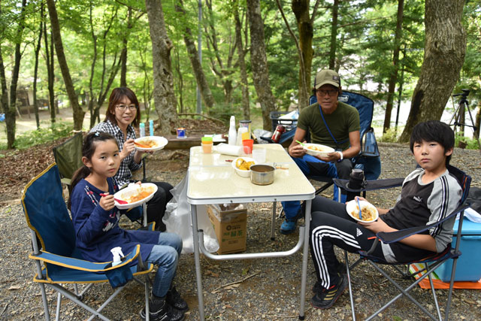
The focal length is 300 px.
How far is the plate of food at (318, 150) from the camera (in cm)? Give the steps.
Edge pixels: (302, 146), (334, 151)
Real size ≈ 32.0 cm
Apparent size = √((334 − 302)² + (151 − 146)²) = 32 px
Depth = focal length × real size / apparent size = 300 × 32.0 / 32 = 300.0 cm
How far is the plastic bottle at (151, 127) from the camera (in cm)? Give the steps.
Edge pixels: (151, 119), (151, 136)
Real size ≈ 20.7 cm
Apparent size = 136 − 119 = 17 px
Depth = focal length × real size / apparent size = 300 × 20.7 / 17 = 365.3 cm
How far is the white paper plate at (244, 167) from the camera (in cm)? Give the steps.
Edge pixels: (231, 163), (256, 163)
Real size ≈ 17.9 cm
Apparent size = 256 − 231 = 25 px
Depth = focal length × real size / apparent size = 300 × 17.9 / 25 = 214.8 cm
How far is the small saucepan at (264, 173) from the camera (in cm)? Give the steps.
Edge pixels: (250, 174), (274, 174)
Real size ≈ 16.4 cm
Apparent size = 274 − 250 = 24 px
Depth = focal length × real size / apparent size = 300 × 16.4 / 24 = 205.0 cm
